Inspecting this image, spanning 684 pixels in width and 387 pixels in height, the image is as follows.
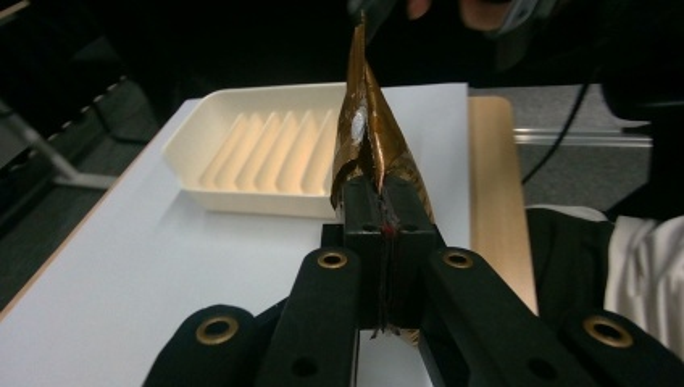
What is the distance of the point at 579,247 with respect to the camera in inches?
14.30

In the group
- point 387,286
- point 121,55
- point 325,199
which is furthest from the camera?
point 121,55

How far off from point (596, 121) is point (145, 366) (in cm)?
163.1

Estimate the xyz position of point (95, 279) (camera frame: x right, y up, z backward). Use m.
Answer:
(-0.289, -0.101, -0.407)

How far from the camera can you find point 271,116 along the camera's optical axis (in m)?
0.45

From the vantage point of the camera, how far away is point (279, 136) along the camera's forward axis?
1.392 ft

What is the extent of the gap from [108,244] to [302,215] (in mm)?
258

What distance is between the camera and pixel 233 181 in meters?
0.39

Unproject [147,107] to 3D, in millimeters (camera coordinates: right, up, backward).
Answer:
(-1169, 521, -2093)

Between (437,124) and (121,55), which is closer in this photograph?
(437,124)

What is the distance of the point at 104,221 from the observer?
1.558ft

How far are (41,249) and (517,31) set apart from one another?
1.90 metres

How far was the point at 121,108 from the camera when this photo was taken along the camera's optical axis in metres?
2.14

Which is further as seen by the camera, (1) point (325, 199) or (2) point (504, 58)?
(1) point (325, 199)

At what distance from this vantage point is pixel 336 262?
0.08 metres

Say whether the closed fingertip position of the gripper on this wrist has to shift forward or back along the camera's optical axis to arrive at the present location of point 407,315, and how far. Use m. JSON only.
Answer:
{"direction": "back", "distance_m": 0.027}

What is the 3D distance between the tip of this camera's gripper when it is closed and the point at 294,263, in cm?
27.1

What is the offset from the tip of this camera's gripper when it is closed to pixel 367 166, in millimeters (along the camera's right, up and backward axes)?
(-1, 17, -10)

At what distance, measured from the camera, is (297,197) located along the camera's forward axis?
14.32 inches

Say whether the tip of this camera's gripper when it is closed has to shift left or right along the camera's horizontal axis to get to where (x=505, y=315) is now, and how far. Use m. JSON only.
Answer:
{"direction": "right", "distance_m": 0.018}

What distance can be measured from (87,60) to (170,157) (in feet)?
5.03

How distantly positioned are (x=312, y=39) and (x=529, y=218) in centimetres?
82.1

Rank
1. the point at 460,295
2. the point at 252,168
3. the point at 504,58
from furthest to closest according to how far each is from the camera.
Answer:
the point at 252,168 > the point at 504,58 > the point at 460,295

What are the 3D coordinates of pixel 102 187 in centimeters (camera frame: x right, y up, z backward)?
(-111.9, 2.8, -162.2)

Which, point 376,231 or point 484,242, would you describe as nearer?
point 376,231

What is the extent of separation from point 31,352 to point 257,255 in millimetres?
247

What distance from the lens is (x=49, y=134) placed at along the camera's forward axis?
79.50 inches
